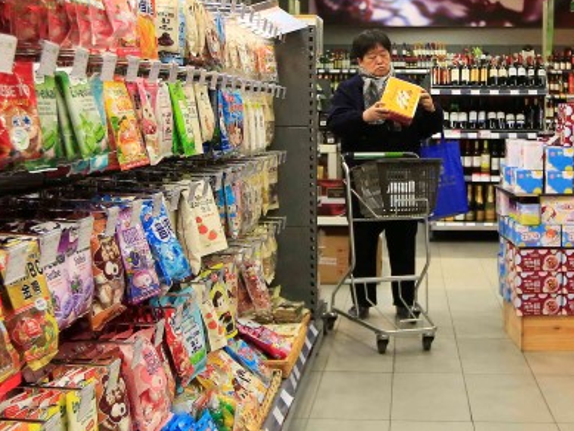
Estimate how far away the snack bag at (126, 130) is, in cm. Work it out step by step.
Edges: (113, 79), (134, 168)
Physical span ≈ 23.1 cm
Apparent span = sqrt((134 - 113)^2 + (168 - 79)^2) = 91 px
Focal length ≈ 780 px
Distance from the camera = focal length * physical span / apparent span = 780 * 23.1 / 91 = 198.0 cm
